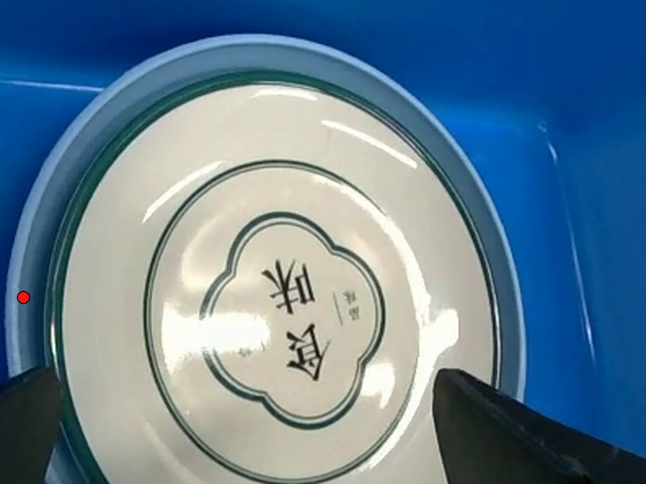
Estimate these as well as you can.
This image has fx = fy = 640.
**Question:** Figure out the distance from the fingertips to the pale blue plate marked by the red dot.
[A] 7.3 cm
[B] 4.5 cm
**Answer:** [A] 7.3 cm

